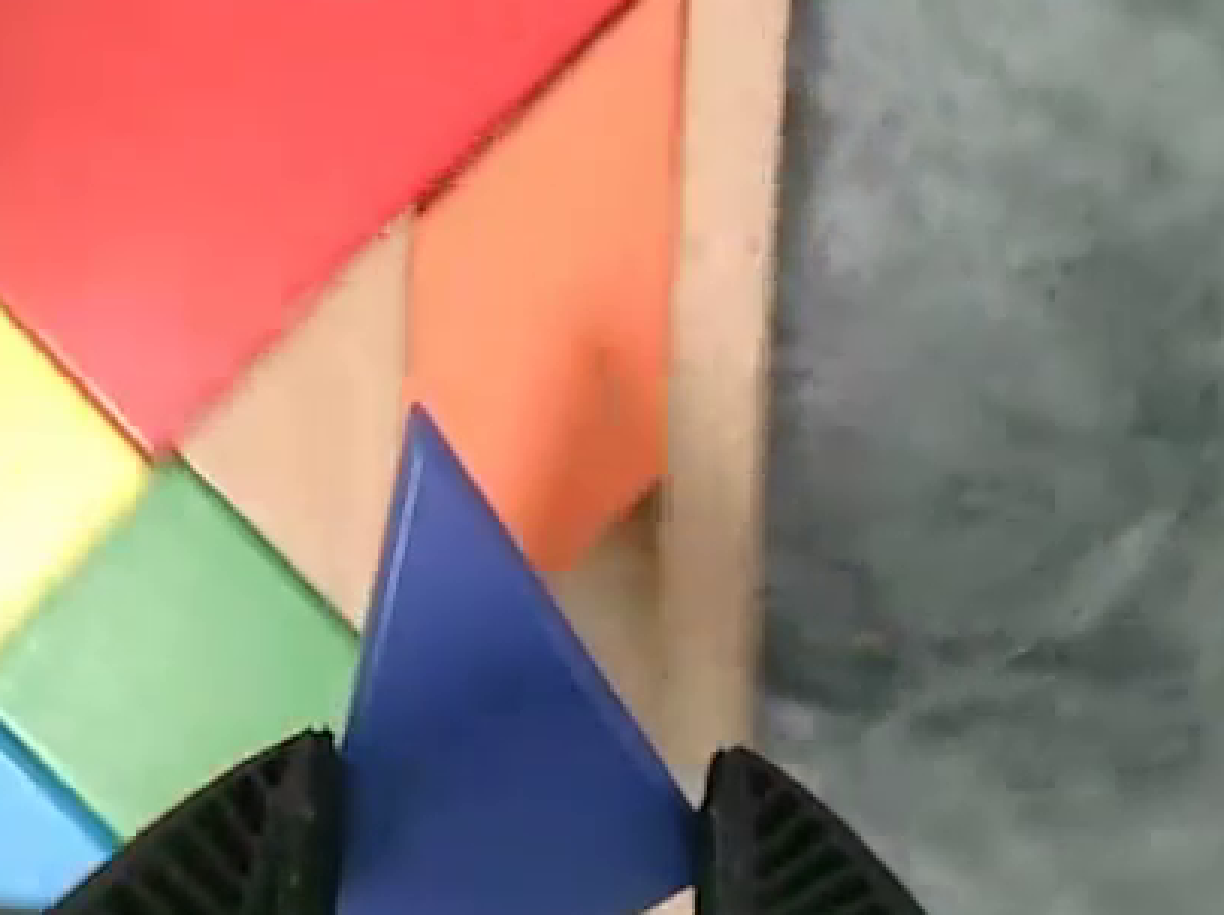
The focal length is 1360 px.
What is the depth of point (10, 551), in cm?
14.5
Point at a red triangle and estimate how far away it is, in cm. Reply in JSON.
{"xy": [149, 140], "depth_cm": 13.6}
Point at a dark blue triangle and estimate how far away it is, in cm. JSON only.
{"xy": [518, 819], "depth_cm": 11.8}
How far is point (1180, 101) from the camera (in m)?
0.14
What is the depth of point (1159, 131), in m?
0.14
